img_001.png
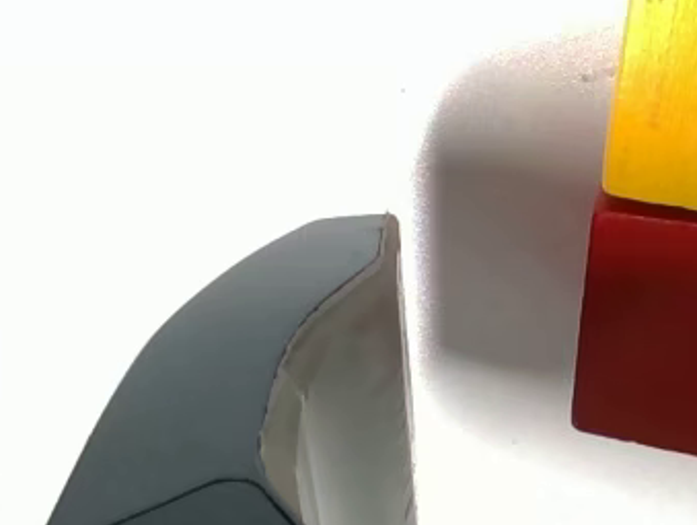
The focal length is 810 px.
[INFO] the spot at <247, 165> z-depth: 17.9 centimetres
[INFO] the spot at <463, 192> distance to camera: 16.0 centimetres
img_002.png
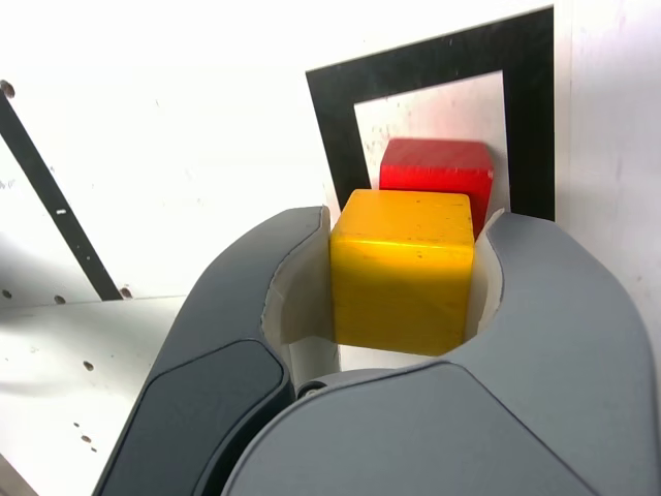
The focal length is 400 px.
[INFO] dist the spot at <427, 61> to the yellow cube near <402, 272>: 10.1 centimetres
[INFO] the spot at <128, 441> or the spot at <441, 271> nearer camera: the spot at <128, 441>
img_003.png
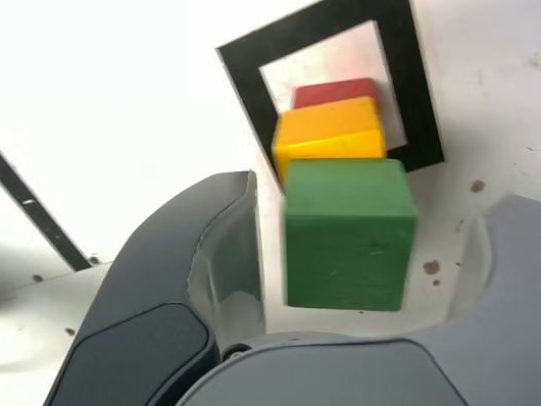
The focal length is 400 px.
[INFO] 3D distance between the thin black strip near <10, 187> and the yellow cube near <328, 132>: 24.5 centimetres
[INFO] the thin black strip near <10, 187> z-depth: 27.8 centimetres
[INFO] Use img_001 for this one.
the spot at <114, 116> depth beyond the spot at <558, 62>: 4.9 centimetres
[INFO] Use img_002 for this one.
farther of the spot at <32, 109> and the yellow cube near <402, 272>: the spot at <32, 109>
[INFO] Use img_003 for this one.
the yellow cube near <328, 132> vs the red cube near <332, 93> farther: the red cube
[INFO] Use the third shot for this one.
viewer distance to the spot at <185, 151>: 24.9 centimetres
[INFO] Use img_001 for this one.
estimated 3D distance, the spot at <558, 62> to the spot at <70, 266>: 14.3 centimetres
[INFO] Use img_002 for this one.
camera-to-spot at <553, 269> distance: 7.9 centimetres
